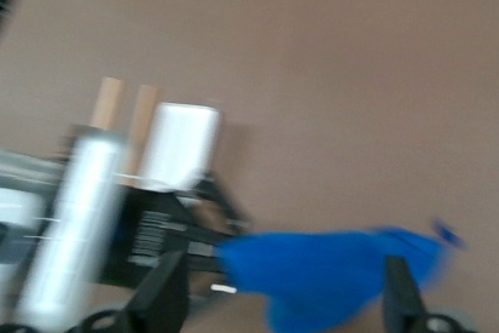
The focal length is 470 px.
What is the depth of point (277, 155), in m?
0.641
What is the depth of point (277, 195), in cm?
62.1
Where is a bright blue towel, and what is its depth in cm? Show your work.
Location: (319, 277)
Endpoints: (338, 231), (342, 323)
Span in pixels = √((342 - 338)² + (323 - 231)²) = 92 px
Physical span ≈ 4.4 cm
Depth = focal length · physical span / span in pixels = 470 · 4.4 / 92 = 22.5 cm
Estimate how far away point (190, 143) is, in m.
0.694
